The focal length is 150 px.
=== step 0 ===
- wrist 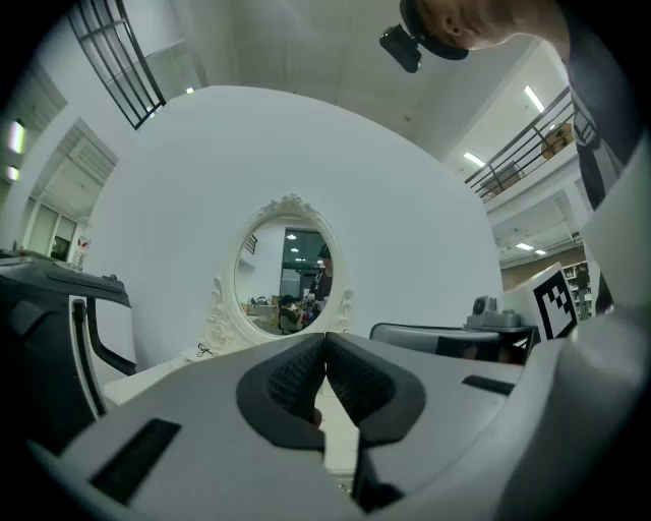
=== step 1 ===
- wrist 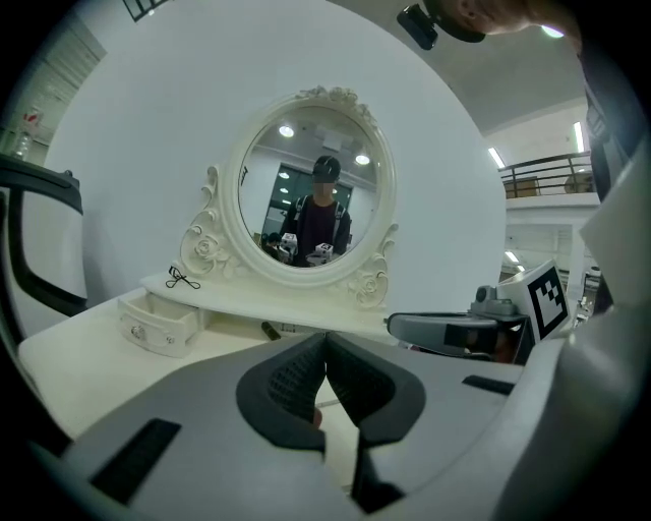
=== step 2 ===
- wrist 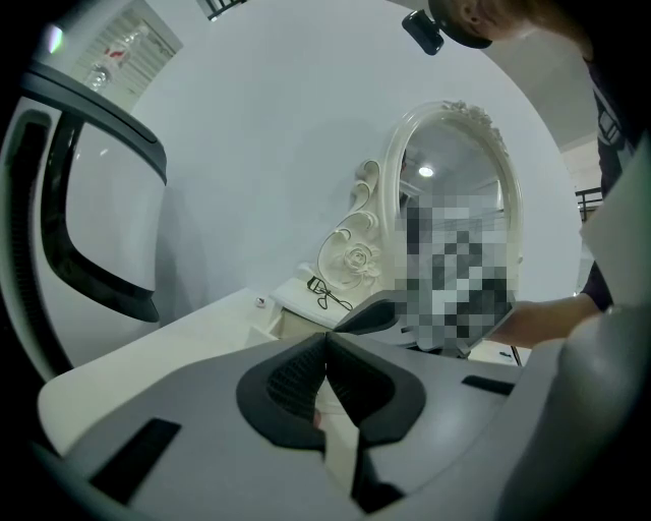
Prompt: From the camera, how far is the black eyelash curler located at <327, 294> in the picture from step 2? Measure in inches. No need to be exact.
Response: approx. 12 inches

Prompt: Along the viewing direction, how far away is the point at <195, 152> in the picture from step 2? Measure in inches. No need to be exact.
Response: approx. 15 inches

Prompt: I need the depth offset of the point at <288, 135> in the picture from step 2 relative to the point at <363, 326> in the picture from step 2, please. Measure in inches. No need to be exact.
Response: approx. 7 inches

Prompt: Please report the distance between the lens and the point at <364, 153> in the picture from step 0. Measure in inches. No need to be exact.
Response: approx. 36 inches

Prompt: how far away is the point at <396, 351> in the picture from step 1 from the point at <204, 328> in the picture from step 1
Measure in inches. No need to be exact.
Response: approx. 17 inches

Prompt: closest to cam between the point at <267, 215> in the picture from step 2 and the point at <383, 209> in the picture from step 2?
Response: the point at <383, 209> in the picture from step 2

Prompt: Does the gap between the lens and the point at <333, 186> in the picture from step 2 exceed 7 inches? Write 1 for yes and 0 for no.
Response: 1

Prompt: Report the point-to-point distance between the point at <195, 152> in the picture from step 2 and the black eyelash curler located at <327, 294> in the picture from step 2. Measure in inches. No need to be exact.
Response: approx. 25 inches

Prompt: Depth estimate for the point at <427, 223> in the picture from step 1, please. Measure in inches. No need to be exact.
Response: approx. 22 inches

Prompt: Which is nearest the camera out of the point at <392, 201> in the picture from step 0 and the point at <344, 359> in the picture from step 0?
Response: the point at <344, 359> in the picture from step 0

